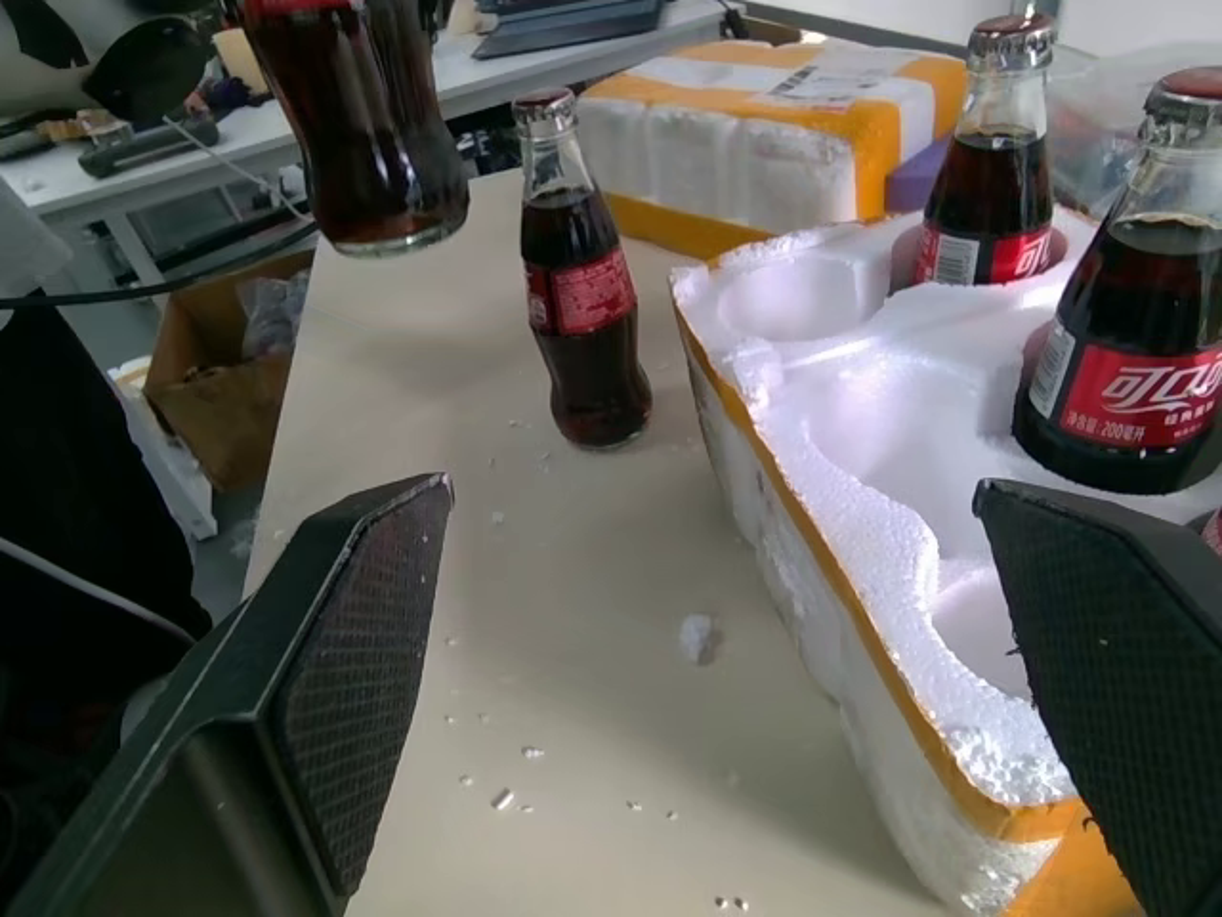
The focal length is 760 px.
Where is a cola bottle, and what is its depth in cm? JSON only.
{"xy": [579, 281], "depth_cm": 34.6}
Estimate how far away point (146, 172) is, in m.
1.12
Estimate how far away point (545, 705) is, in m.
0.29
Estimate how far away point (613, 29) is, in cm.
135.1
